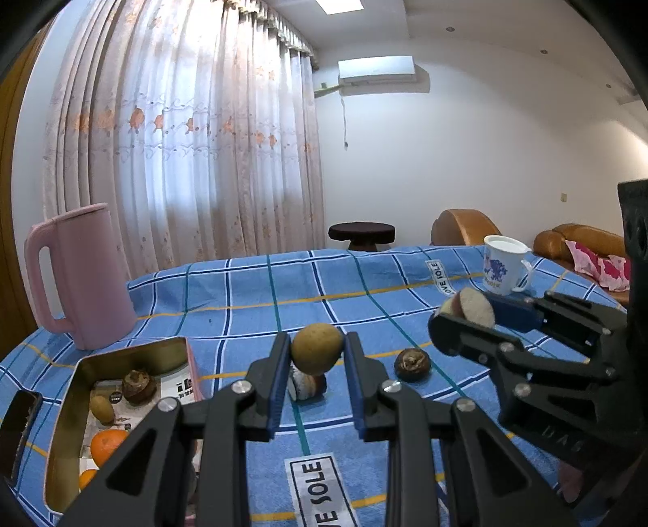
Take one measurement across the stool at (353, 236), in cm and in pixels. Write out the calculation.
Real size ≈ 58.4 cm
Edge pixels: (328, 235), (394, 238)
Size in pixels = √((394 − 328)² + (238 − 235)²) = 66 px
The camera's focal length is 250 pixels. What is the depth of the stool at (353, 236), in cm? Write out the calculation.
Depth = focal length × real size / size in pixels = 250 × 58.4 / 66 = 221.2 cm
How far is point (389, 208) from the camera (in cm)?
243.2
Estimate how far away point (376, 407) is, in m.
0.071
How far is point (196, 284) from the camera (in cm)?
40.0
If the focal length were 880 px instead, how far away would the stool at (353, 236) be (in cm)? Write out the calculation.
Depth = focal length × real size / size in pixels = 880 × 58.4 / 66 = 778.7 cm
